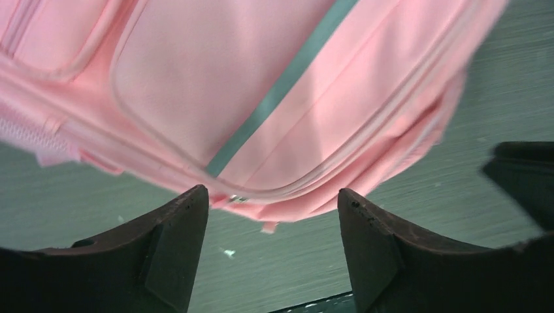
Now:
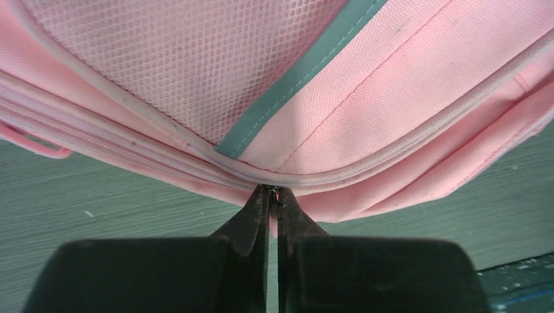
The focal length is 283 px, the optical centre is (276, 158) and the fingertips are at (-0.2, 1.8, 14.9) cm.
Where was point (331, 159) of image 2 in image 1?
[277, 180]
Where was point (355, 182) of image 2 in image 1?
[295, 197]
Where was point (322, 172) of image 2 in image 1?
[272, 189]
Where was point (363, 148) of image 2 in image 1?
[296, 172]
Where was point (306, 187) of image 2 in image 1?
[262, 196]
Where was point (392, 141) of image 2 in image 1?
[313, 168]
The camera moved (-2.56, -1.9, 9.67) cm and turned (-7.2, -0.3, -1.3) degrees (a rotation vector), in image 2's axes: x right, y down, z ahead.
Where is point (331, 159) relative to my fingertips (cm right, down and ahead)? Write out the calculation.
Match in image 1: (277, 180)
Lens distortion: small
Without the rotation = (277, 180) rotated by (7.2, 0.3, 1.3) degrees = (278, 144)
Shift in x = 278 - 331 = -53 px
Pixels from centre = 278 - 276 = 2 px
Depth = (focal length * move right - pixels from centre * move ahead) / shift = (283 * (-2.56) - 2 * 9.67) / (-53) = (-724.48 - 19.34) / (-53) = -743.82 / (-53) = 14.0 cm
Right of the camera = (x - centre x) * depth / focal length = (331 - 276) * 14.0 / 283 = 2.7 cm
Down from the camera = (y - centre y) * depth / focal length = (159 - 158) * 14.0 / 283 = 0.0 cm
From the fingertips = (right, down, depth) - fingertips = (2.7, 0.0, 14.0) - (-0.2, 1.8, 14.9) = (2.9, -1.8, -0.9) cm
Between the fingers? no
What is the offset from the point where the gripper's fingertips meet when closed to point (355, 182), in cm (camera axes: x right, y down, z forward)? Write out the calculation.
Match in image 1: (295, 197)
Lens distortion: small
Without the rotation = (295, 197) rotated by (7.2, 0.3, 1.3) degrees = (296, 162)
Shift in x = 296 - 355 = -59 px
Pixels from centre = 296 - 276 = 20 px
Depth = (focal length * move right - pixels from centre * move ahead) / shift = (283 * (-2.56) - 20 * 9.67) / (-59) = (-724.48 - 193.4) / (-59) = -917.88 / (-59) = 15.6 cm
Right of the camera = (x - centre x) * depth / focal length = (355 - 276) * 15.6 / 283 = 4.4 cm
Down from the camera = (y - centre y) * depth / focal length = (182 - 158) * 15.6 / 283 = 1.3 cm
From the fingertips = (right, down, depth) - fingertips = (4.4, 1.3, 15.6) - (-0.2, 1.8, 14.9) = (4.6, -0.5, 0.7) cm
Between the fingers? maybe
